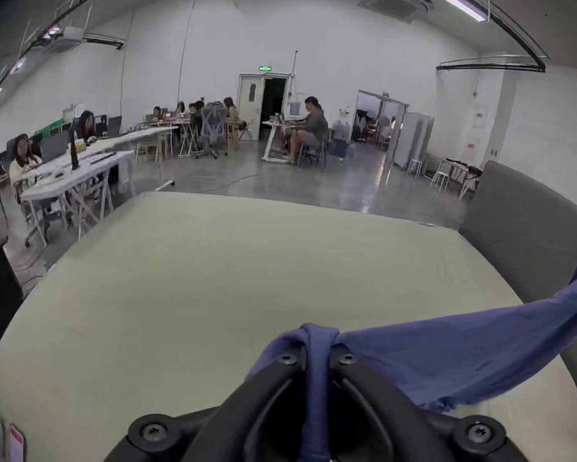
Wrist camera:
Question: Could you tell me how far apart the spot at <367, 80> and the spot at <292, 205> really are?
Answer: 6.503 m

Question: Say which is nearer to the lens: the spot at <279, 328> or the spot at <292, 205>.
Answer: the spot at <279, 328>

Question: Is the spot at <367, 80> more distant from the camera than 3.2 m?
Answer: yes

